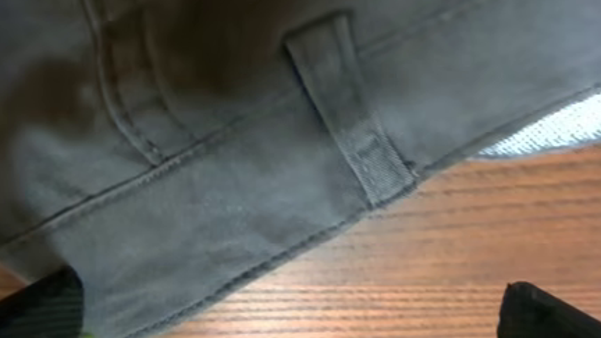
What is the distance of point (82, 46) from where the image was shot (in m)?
0.099

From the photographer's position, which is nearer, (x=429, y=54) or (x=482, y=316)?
(x=429, y=54)

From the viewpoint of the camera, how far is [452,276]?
0.166 metres

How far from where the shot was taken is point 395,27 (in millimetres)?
100

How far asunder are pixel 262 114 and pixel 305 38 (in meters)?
0.021

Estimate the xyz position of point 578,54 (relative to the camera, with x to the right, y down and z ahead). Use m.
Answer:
(0.068, -0.028, 0.109)

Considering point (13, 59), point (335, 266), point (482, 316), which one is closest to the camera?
point (13, 59)

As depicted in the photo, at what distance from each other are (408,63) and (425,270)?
0.086m

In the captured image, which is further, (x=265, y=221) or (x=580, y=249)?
(x=580, y=249)

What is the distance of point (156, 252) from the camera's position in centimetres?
12.4

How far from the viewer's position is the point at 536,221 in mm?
152

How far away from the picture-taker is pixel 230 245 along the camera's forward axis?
0.128 m

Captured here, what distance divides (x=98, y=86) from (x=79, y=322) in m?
0.052

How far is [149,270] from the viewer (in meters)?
0.127

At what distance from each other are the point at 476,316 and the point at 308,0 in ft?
0.477

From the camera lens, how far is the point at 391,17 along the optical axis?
0.099 m

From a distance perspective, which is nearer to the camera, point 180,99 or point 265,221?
point 180,99

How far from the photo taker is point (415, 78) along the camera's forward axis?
10.7 cm

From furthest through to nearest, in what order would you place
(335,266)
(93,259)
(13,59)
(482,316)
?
(482,316), (335,266), (93,259), (13,59)

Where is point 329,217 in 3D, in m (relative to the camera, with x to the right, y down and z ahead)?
(0.008, 0.013, 0.127)

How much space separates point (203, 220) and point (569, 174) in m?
0.111

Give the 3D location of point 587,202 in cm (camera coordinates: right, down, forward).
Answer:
(9.3, 1.1, 14.8)
